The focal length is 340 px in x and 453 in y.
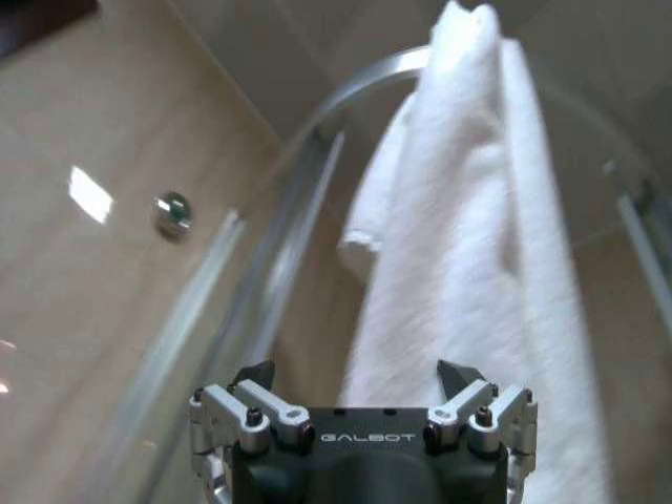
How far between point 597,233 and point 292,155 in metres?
0.990

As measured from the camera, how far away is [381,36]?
967 mm

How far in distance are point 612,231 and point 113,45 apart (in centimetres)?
151.4

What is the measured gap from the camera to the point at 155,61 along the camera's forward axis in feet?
3.186

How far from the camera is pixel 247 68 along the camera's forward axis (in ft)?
3.631

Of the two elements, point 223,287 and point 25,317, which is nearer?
point 25,317

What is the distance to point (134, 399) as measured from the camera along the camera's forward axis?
0.674 m

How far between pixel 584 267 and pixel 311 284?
0.875 metres

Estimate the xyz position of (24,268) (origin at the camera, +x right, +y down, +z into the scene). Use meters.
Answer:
(-0.597, 0.020, 0.636)

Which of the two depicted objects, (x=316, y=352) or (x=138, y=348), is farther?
(x=316, y=352)

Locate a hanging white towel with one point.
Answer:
[462,231]

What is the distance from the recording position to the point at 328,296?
1.174m

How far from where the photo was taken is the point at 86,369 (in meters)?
0.653

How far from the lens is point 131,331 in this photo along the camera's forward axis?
0.726 meters

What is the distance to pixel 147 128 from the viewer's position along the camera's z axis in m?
0.893

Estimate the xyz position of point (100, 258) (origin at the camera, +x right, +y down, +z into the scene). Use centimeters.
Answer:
(-52.0, 0.8, 72.8)

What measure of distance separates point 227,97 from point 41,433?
0.830 meters

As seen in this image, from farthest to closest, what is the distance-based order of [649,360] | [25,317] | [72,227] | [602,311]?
[602,311], [649,360], [72,227], [25,317]
